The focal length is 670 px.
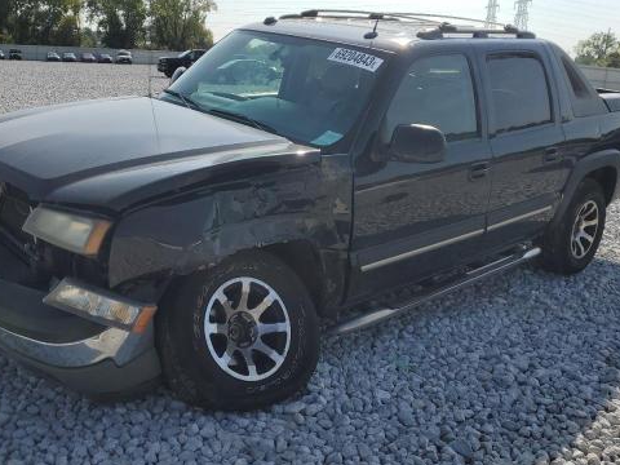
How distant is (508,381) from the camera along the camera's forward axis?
378 centimetres

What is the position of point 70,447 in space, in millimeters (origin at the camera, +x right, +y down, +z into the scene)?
(-1029, 923, 2855)

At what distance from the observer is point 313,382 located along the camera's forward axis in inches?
139

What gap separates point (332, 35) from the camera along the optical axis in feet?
13.2

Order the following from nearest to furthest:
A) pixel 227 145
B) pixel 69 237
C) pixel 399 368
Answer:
pixel 69 237, pixel 227 145, pixel 399 368

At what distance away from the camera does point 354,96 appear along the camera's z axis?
11.7 ft

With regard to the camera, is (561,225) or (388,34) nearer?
(388,34)

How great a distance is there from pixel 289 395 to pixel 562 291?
283cm

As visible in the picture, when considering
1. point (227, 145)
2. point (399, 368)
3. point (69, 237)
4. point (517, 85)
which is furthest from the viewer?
point (517, 85)

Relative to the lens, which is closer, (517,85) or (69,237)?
(69,237)

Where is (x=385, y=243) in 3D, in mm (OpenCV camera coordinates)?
(411, 59, 3644)

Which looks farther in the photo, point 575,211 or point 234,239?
point 575,211

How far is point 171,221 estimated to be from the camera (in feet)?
8.87

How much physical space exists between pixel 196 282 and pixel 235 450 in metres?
0.76

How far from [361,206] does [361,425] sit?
1.08 metres

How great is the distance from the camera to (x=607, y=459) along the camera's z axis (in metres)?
3.19

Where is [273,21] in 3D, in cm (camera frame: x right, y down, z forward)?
(-25, -146, 457)

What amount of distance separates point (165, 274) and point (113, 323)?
285 mm

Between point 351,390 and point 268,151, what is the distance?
1335mm

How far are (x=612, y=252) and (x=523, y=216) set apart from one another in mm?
2131

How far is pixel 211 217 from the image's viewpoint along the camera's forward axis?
281cm

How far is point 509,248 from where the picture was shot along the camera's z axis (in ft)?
16.2

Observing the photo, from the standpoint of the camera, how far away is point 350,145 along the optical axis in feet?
11.1
